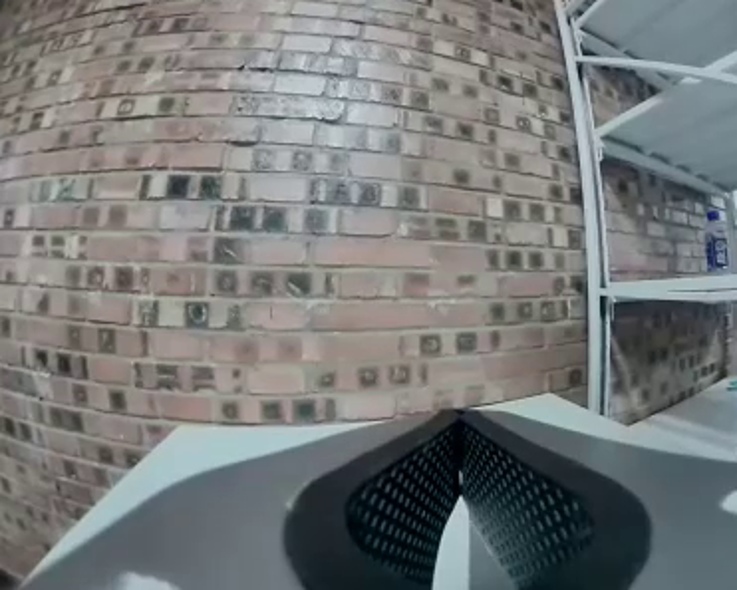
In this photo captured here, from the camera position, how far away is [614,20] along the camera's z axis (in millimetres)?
514

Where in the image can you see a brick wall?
(223, 183)

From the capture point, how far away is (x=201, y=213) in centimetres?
57.3

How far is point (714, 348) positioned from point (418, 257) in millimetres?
1364

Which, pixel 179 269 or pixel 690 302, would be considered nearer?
pixel 179 269

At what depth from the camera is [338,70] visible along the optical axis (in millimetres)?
593

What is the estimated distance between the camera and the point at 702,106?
32.8 centimetres

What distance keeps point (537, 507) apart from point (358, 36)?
86.7 cm

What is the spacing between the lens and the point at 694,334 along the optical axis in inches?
27.59

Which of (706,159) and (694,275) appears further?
(694,275)

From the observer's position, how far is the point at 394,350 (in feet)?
1.968

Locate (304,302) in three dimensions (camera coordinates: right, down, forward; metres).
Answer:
(-0.121, 0.015, 0.588)

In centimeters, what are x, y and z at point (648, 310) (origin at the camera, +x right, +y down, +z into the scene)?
(85.1, 7.0, 66.7)

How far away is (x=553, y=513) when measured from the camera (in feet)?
0.180

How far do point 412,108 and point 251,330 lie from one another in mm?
577

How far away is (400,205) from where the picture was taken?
0.602m

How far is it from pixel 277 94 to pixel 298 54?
0.119m
